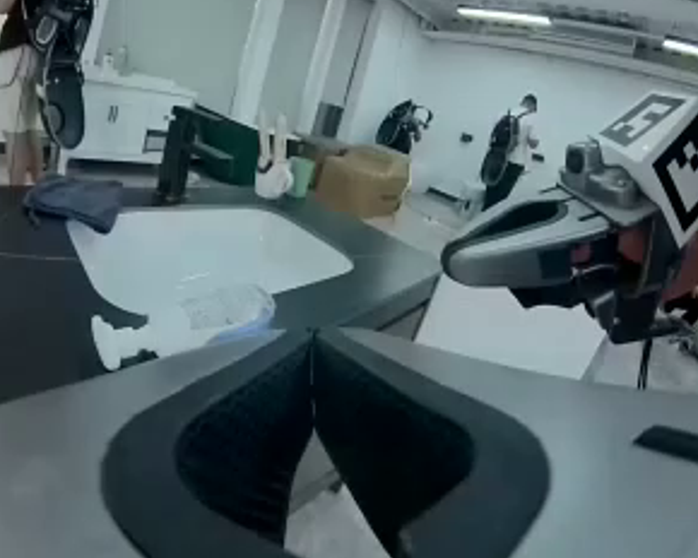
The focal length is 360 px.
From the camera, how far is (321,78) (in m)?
3.877

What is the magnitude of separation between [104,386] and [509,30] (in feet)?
17.545

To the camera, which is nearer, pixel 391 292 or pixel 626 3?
pixel 391 292

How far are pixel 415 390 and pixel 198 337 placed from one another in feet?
0.916

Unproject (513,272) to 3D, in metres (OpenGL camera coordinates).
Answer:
(0.103, 0.000, -0.227)

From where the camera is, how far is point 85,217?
1.484ft

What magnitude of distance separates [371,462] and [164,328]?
0.861ft

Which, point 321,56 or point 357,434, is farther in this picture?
point 321,56

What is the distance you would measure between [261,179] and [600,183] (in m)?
0.711

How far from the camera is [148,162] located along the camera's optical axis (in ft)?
8.657

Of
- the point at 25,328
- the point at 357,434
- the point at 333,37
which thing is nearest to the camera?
the point at 357,434

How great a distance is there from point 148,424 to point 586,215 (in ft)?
0.822

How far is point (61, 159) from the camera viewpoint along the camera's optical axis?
6.912 feet

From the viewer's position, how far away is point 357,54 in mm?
4158

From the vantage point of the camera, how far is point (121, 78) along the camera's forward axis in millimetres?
2089

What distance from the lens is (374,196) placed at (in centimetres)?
345.3

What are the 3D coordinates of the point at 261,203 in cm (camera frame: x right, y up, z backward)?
(-19.5, 16.3, -78.5)

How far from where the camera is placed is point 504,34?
12.668 feet

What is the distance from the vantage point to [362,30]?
3990mm

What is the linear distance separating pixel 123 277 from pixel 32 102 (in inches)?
65.04

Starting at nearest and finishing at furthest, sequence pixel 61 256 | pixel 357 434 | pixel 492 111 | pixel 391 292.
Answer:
pixel 357 434, pixel 61 256, pixel 391 292, pixel 492 111

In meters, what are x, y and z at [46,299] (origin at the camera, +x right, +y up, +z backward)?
(-0.297, -0.042, -0.307)

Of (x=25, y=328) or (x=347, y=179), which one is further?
(x=347, y=179)
